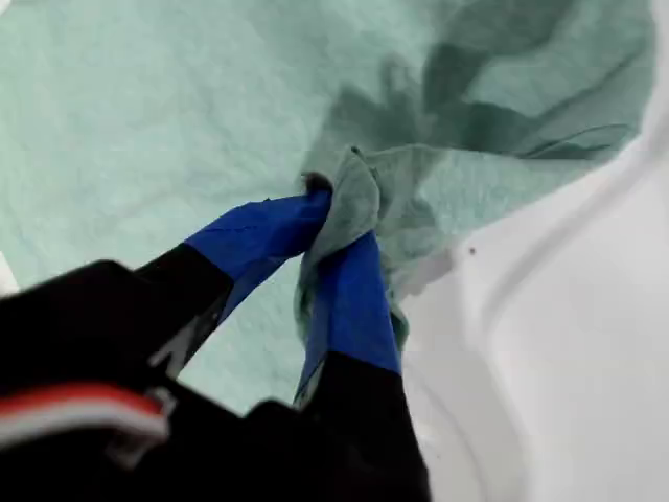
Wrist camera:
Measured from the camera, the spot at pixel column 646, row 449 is 19.6 centimeters away.
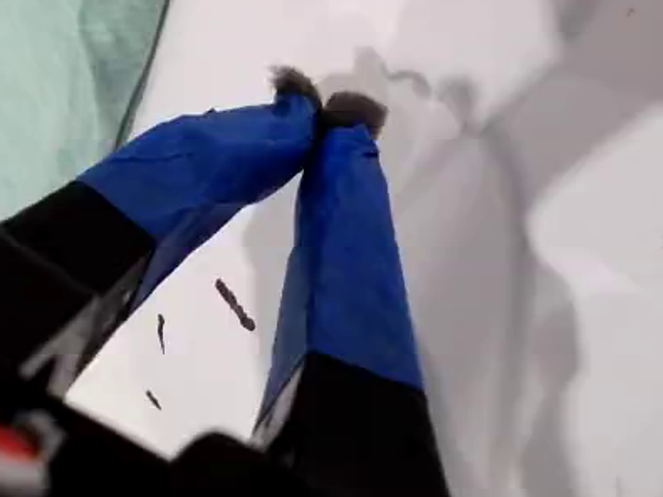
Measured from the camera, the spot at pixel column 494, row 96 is 17.0 centimeters away.
